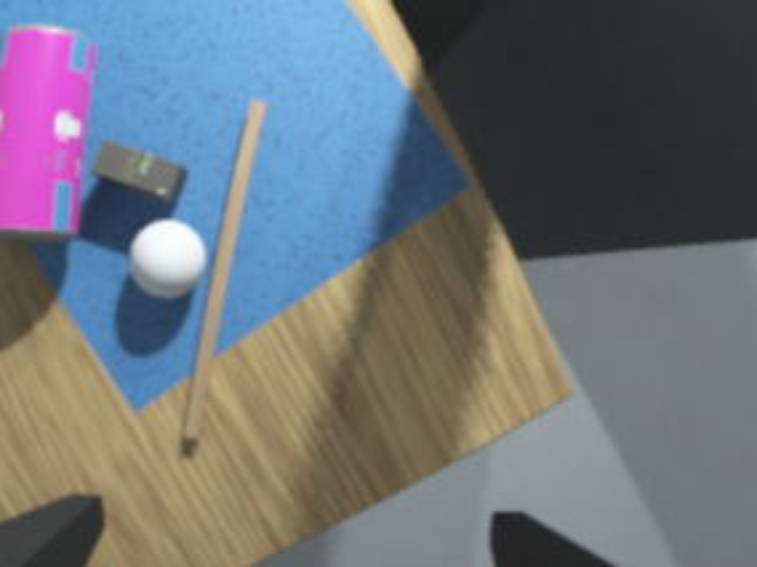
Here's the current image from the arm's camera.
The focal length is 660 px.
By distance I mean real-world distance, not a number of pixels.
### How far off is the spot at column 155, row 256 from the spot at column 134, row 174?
roughly 5.1cm

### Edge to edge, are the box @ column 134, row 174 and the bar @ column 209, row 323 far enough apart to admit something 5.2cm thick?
no

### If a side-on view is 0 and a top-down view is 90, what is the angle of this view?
roughly 80 degrees

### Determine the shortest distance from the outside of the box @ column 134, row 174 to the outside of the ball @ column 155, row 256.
roughly 1.2cm

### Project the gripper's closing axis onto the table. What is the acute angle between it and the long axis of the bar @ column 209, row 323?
roughly 80 degrees

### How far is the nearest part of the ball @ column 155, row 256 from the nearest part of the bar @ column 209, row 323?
roughly 0.7cm

